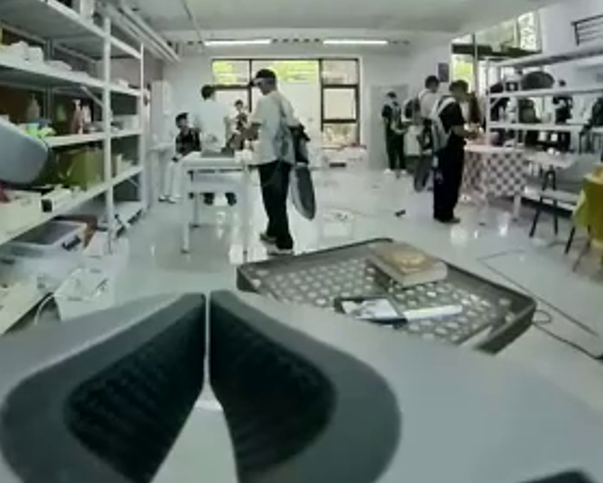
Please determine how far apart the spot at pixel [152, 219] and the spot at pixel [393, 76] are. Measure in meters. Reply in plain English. ~4.63 metres
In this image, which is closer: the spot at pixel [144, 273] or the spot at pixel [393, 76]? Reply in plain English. Pretty sure it's the spot at pixel [144, 273].
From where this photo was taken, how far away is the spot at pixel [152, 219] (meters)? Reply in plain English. Around 3.37 metres.
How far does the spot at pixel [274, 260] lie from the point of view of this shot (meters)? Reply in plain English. About 1.11 metres from the camera.
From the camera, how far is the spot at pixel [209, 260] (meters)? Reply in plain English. Depth: 2.60 metres.
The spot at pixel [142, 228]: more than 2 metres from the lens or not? Yes
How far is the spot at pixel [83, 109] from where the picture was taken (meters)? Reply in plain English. Close to 1.83 metres.
